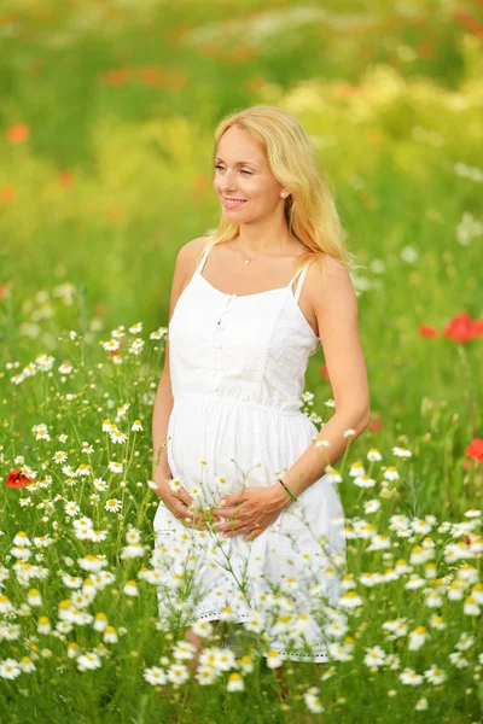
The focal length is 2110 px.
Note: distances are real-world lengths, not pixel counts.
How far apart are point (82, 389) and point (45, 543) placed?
1.23 m

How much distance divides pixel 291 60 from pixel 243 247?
61.3ft

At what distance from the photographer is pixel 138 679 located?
435cm

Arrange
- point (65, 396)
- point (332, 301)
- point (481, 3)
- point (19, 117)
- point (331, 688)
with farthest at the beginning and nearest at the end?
point (481, 3) > point (19, 117) > point (65, 396) > point (332, 301) > point (331, 688)

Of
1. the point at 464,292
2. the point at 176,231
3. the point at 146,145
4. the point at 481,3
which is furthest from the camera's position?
the point at 481,3

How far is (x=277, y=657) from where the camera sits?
4.02 m

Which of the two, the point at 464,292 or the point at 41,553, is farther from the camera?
the point at 464,292

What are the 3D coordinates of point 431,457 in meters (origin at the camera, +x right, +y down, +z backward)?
(0.69, 0.35, -7.67)

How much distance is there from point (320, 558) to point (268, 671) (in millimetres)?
498

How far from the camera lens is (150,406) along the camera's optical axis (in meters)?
6.37

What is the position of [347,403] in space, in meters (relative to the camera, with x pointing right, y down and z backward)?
(0.25, 0.10, -5.06)

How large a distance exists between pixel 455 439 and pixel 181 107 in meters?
11.4

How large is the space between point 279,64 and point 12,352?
1633 cm

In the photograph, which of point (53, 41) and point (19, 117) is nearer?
point (19, 117)

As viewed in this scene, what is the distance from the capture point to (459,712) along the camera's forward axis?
15.4 feet

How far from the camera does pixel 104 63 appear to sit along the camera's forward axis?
24.9m

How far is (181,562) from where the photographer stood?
14.5 ft

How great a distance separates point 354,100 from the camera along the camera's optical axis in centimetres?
1655

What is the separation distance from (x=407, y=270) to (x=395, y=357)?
203 centimetres

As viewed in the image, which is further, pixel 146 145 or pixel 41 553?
pixel 146 145

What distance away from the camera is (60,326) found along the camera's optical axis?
11.0 meters

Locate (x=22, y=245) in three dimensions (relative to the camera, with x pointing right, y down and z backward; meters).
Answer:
(-1.38, -0.73, -13.27)

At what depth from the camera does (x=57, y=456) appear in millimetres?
5254
